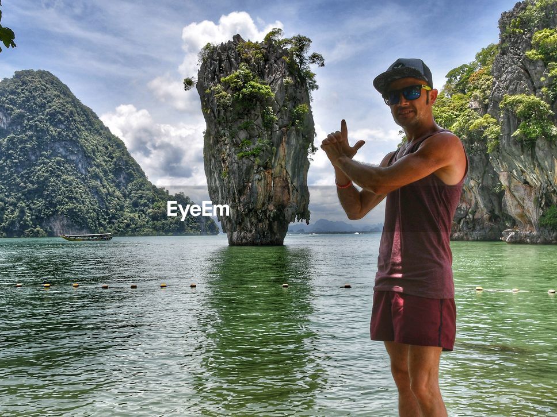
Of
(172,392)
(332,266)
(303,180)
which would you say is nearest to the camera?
(172,392)

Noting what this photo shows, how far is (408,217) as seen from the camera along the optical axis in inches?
102

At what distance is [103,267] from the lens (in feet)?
90.9

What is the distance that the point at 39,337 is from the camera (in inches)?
343

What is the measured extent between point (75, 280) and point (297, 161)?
3691 centimetres

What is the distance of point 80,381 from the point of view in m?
5.94

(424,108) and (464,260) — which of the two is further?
(464,260)

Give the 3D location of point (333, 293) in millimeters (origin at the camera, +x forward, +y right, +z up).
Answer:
(14529, 1594, -2487)

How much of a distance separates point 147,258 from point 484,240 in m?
48.6

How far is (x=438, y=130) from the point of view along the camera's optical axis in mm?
2585

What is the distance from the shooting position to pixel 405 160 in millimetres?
2382

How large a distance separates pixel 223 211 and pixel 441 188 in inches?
2134

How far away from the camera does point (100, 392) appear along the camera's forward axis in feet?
18.1

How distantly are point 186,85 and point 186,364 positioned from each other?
5363 cm

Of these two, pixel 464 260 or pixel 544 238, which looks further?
pixel 544 238

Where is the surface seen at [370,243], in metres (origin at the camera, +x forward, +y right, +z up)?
(79.33, 14.61, -5.52)

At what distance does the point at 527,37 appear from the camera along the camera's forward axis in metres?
51.0

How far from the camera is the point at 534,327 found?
9172 mm

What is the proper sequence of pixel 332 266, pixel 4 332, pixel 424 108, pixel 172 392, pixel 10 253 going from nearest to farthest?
1. pixel 424 108
2. pixel 172 392
3. pixel 4 332
4. pixel 332 266
5. pixel 10 253

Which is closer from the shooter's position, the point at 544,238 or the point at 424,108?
the point at 424,108

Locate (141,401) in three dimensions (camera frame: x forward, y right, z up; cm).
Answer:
(523, -145, -205)

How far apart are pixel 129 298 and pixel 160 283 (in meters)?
4.18

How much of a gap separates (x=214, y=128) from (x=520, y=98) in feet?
101
